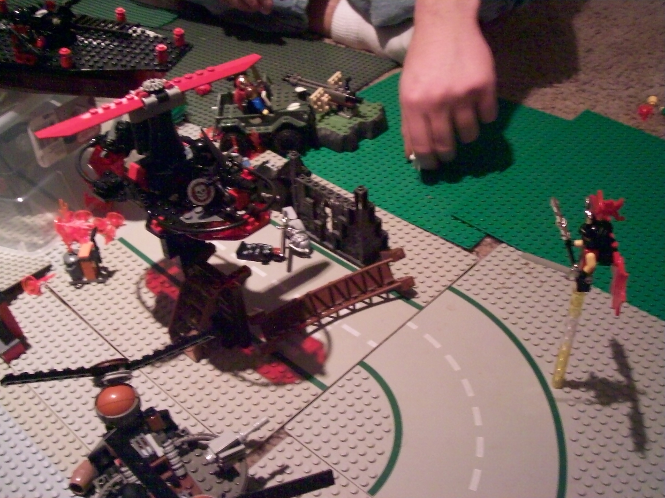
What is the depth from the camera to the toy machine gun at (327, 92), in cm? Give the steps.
Opposite edges: (282, 78), (362, 102)
Real size parallel to the image plane ≈ 8.7 cm
Size in the image = √((362 - 282)² + (102 - 78)²) = 84 px
Focal length ≈ 690 px
Distance from the camera = focal length · real size / size in the image = 690 · 8.7 / 84 = 71.5 cm
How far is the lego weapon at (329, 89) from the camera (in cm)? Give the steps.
Opposite edges: (282, 78), (361, 102)
Real size parallel to the image plane ≈ 8.7 cm
Size in the image = √((361 - 282)² + (102 - 78)²) = 83 px
Distance from the camera = focal length · real size / size in the image = 690 · 8.7 / 83 = 72.3 cm
